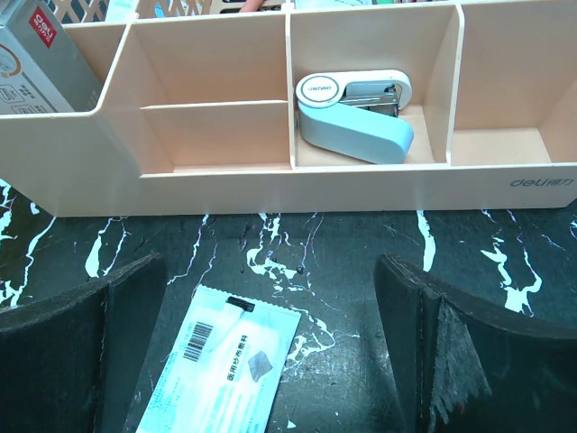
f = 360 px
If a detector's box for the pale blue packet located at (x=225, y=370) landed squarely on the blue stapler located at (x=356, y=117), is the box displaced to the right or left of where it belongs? Right
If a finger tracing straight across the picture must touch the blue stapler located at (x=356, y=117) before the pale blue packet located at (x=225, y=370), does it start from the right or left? Right
